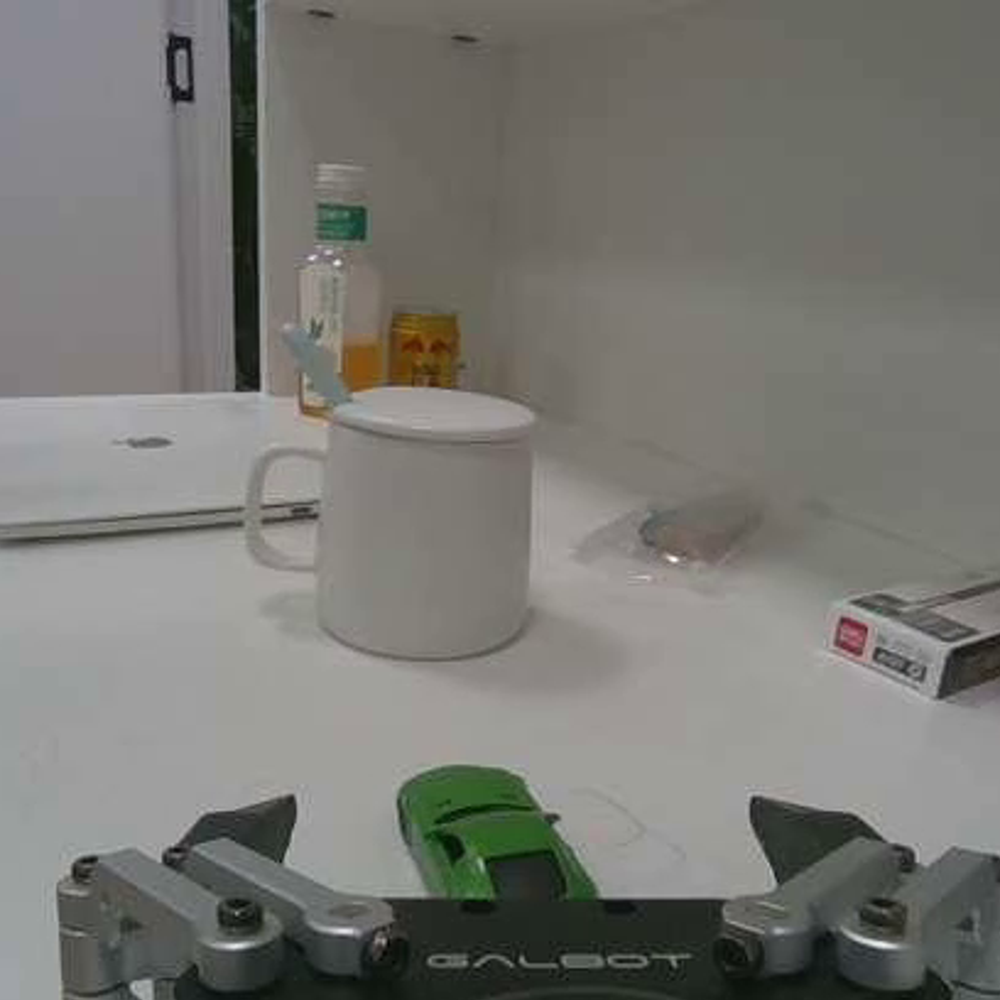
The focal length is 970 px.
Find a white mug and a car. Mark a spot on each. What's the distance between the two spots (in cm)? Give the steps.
White mug: pixel (422, 523), depth ~ 36.9 cm
Car: pixel (496, 837), depth ~ 23.6 cm
Offset across the image ~ 9.1 cm
Depth offset = 36.9 - 23.6 = 13.3 cm
Total distance = sqrt(offset across the image**2 + depth offset**2) = sqrt(9.1**2 + 13.3**2) = 16.1 cm
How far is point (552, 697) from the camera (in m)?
0.364
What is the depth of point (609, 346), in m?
0.830
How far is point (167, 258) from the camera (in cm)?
227.9
